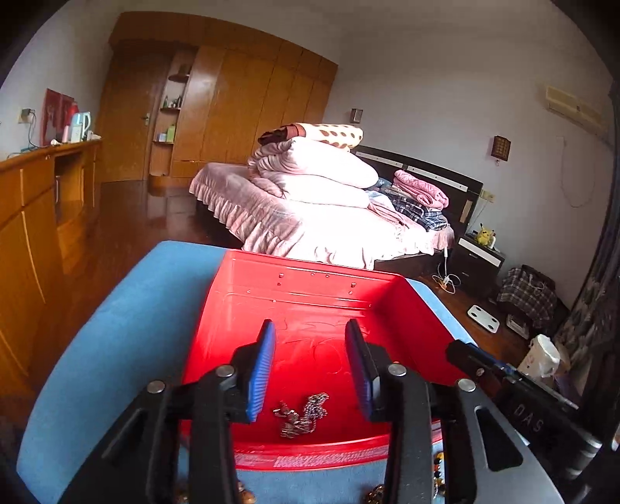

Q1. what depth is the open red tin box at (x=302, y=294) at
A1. 0.32 m

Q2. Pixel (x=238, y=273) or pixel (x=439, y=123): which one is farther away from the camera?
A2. pixel (x=439, y=123)

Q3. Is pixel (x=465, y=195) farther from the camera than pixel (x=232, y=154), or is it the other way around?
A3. pixel (x=232, y=154)

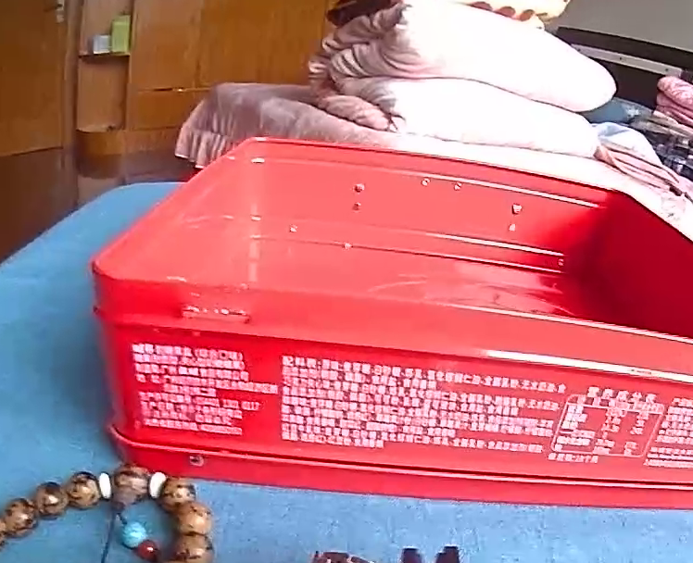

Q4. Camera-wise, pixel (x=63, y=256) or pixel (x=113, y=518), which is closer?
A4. pixel (x=113, y=518)

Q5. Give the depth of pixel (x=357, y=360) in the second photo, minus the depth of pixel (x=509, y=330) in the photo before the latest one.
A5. -1.29 m

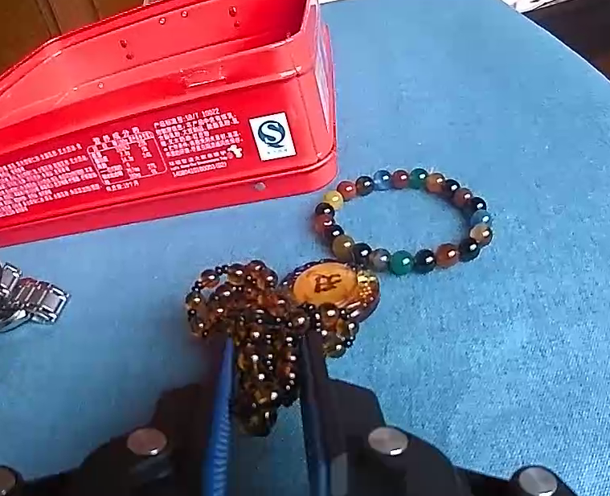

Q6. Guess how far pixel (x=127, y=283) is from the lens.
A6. 0.20 m

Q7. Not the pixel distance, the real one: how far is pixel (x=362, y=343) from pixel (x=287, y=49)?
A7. 0.11 m

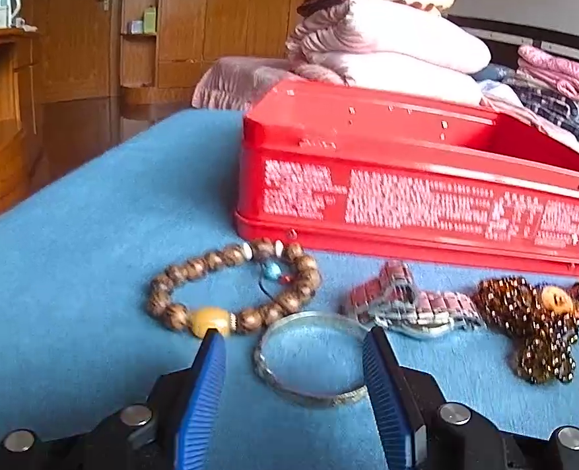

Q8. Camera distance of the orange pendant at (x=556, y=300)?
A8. 0.18 m

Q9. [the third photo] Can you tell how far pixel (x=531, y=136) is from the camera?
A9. 0.22 m

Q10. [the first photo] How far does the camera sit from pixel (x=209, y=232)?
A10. 1.81 m

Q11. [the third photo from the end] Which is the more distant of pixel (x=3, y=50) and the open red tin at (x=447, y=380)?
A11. pixel (x=3, y=50)

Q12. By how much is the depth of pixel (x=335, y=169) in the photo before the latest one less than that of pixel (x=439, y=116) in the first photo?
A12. 1.86 m

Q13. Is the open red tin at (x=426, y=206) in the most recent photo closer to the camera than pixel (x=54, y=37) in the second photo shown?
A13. yep

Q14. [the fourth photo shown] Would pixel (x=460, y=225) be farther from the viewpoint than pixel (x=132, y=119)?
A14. nope

